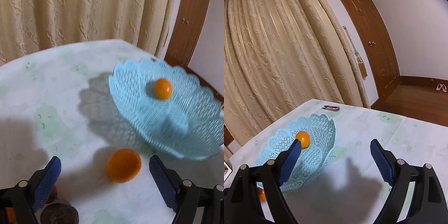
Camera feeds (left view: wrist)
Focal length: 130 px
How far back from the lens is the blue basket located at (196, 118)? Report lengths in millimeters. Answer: 211 mm
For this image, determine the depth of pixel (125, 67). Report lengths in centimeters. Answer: 21.8 cm
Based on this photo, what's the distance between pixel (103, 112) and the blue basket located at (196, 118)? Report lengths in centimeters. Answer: 17.7 cm
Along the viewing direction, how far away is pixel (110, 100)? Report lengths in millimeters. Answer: 225 mm
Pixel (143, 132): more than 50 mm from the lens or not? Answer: yes
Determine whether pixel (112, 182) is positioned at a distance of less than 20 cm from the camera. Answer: yes
